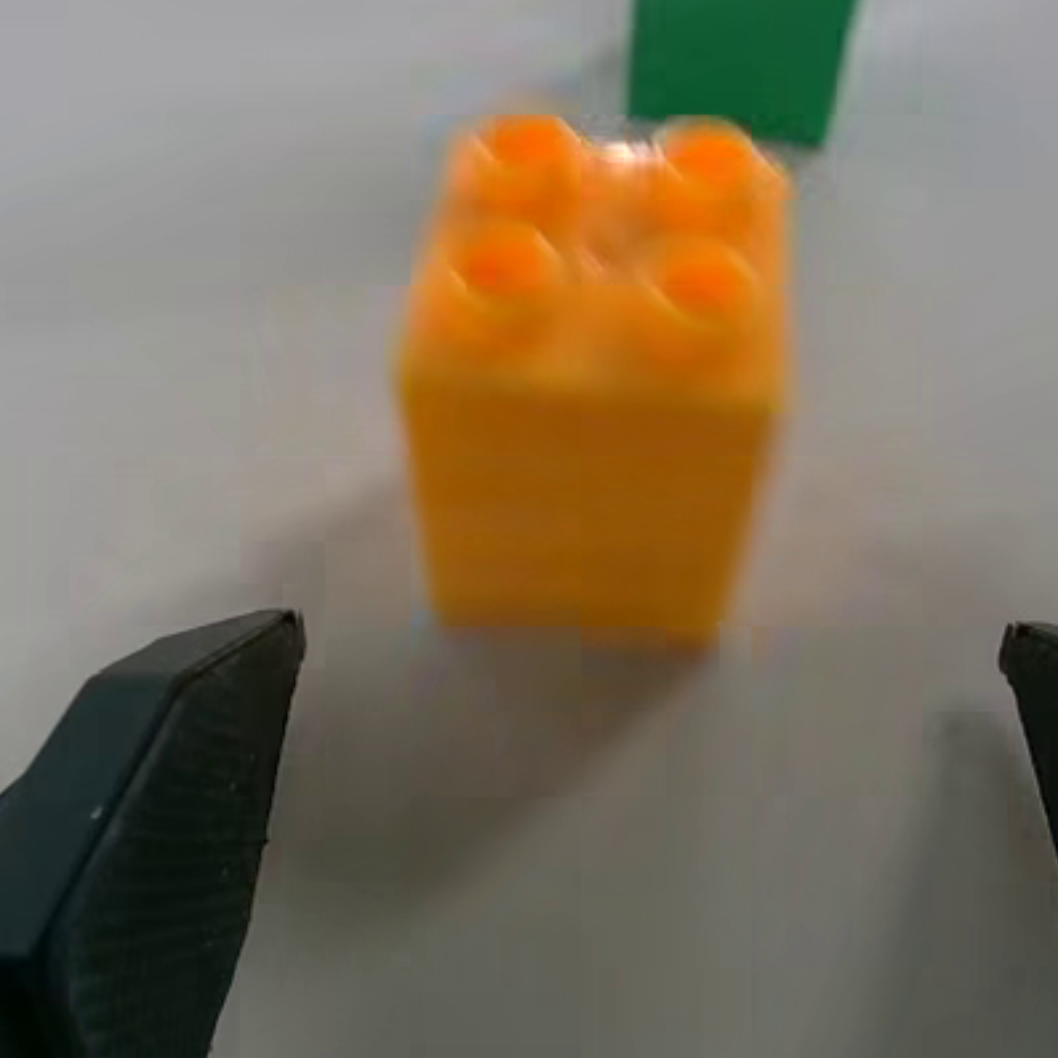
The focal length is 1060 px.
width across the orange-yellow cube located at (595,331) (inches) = 1.2
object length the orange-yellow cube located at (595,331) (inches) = 1.8
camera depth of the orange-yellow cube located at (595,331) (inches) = 3.2
